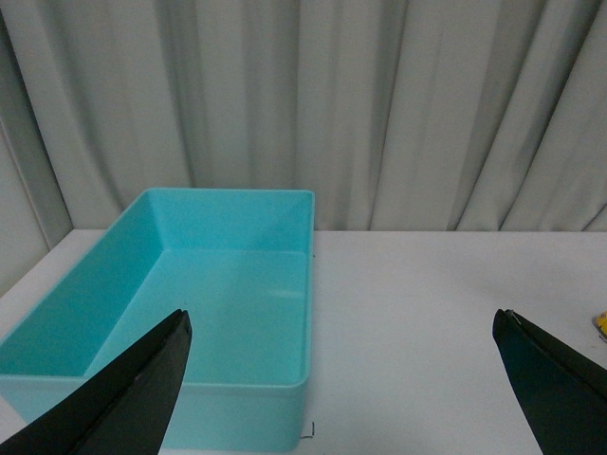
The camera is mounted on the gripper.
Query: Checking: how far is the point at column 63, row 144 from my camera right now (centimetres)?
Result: Approximately 54.8 centimetres.
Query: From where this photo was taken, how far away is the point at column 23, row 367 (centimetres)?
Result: The depth is 30.4 centimetres.
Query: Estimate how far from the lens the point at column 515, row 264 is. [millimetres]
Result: Roughly 570 millimetres.
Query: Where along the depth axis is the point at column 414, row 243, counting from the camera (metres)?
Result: Maybe 0.621 metres.
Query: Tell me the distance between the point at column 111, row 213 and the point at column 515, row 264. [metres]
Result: That's roughly 0.646 metres.
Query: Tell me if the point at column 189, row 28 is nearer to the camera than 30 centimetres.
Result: no
